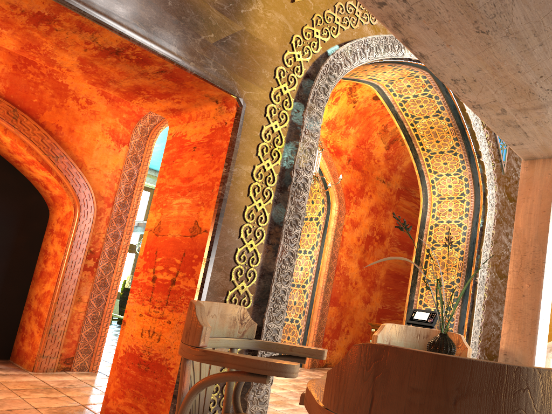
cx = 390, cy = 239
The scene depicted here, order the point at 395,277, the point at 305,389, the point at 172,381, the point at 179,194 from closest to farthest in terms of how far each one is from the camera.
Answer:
1. the point at 172,381
2. the point at 179,194
3. the point at 305,389
4. the point at 395,277

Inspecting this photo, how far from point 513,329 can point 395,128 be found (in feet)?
23.8

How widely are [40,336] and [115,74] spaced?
3.53 m

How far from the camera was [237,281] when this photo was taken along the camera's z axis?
144 inches

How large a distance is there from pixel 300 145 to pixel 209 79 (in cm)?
90

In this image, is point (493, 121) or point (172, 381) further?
point (172, 381)

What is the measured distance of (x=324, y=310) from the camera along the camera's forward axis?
8.90m

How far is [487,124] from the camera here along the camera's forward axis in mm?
2846

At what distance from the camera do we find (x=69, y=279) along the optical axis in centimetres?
548

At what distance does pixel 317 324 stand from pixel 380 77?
4.67 meters

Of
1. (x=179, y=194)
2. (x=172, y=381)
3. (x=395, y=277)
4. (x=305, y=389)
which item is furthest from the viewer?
(x=395, y=277)

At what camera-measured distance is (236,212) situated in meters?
3.63

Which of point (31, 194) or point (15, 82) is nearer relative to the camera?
point (15, 82)

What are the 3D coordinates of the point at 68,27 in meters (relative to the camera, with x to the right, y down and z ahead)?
(-2.04, -1.35, 2.91)

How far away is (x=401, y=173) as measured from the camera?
10.7 m

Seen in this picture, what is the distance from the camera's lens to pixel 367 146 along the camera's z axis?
963 cm

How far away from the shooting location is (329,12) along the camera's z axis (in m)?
4.35

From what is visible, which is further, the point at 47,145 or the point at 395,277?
the point at 395,277

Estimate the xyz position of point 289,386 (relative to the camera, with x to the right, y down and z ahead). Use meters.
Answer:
(-1.37, 2.11, 6.61)

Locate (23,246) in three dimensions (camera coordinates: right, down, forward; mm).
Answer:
(-4582, 78, 5793)

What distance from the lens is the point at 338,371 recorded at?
103cm

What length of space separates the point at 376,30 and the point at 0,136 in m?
4.28

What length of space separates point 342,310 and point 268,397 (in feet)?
18.1
